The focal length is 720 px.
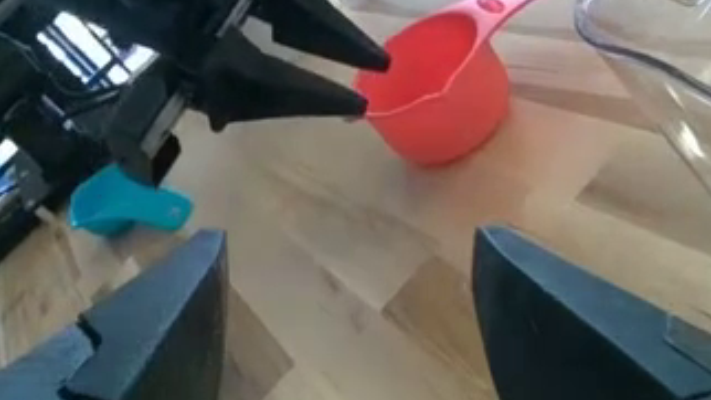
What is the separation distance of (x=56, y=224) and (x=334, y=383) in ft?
1.472

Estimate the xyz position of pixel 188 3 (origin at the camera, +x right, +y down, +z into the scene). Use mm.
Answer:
(-80, -94, 330)

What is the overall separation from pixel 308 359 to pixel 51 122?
1.527ft

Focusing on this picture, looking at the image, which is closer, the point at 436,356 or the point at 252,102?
the point at 436,356

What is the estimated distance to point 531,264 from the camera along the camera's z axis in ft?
0.309

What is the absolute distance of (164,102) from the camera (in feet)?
1.029

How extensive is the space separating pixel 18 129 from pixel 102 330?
0.680 meters

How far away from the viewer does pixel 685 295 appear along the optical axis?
0.853ft

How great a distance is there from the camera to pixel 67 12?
0.353m

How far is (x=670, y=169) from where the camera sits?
29.9cm

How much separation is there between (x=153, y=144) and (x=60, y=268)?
0.339m

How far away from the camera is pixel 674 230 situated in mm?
280

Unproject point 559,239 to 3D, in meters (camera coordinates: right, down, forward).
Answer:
(0.084, 0.016, 0.308)

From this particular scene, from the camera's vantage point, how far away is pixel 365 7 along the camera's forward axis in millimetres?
585

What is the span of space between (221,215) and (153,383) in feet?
1.427

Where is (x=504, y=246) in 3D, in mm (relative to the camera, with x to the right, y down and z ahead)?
(20, 6, 100)

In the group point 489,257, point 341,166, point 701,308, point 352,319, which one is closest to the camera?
point 489,257

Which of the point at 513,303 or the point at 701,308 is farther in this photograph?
the point at 701,308

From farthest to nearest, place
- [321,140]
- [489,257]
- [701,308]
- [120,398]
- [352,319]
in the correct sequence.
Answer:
[321,140]
[352,319]
[701,308]
[489,257]
[120,398]

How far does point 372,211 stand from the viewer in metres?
0.398

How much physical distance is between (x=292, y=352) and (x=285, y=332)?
0.015m

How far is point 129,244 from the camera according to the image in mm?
553

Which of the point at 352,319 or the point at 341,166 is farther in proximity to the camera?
the point at 341,166
